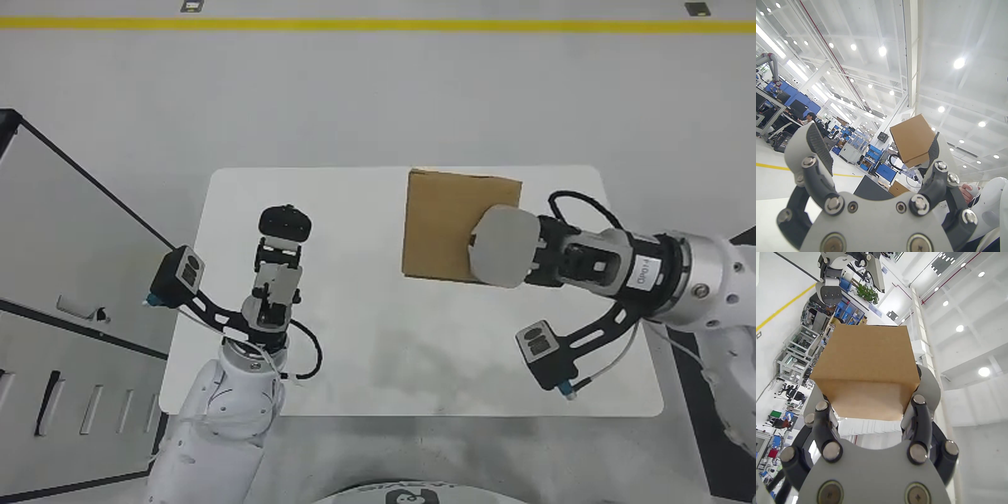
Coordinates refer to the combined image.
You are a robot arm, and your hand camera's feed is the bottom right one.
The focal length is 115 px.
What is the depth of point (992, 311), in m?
3.432
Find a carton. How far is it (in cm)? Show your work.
Position in the image: (865, 359)
Endpoints: (813, 370), (918, 374)
Span in the image = sqrt((918 - 813)^2 + (374 - 370)^2) = 105 px
Physical span: about 7.7 cm
Depth = focal length * physical span / span in the image = 115 * 7.7 / 105 = 8.4 cm
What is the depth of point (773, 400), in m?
4.709
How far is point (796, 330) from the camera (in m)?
3.559
